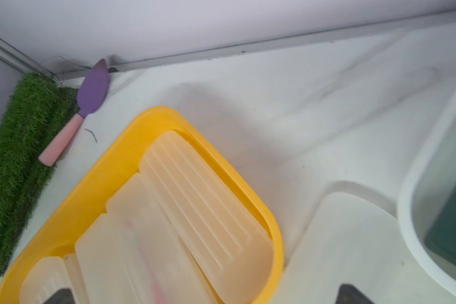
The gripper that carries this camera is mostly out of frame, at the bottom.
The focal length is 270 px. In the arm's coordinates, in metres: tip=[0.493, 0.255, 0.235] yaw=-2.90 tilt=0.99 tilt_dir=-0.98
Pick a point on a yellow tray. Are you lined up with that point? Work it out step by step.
Yellow tray: at (81, 207)
Spot straight below the gripper: (303, 293)
Error right in the image ≈ -0.280 m
Error up in the image ≈ 0.098 m
Image right, in the arm's axes = (cos(yaw), sin(yaw)) = (cos(-2.90), sin(-2.90)) = (-0.971, -0.239)
Image up, in the arm's axes = (-sin(yaw), cos(yaw)) = (0.239, -0.971)
Move = error right · image right + error up · image up = -0.280 · (-0.971, -0.239) + 0.098 · (0.239, -0.971) = (0.295, -0.028) m
Goal = tip + move = (0.493, 0.255) + (0.295, -0.028) = (0.788, 0.227) m
Distance to move = √(0.295² + (-0.028)²) = 0.296 m
Lined up (within 0.02 m)? 0.296 ≥ 0.02, so no
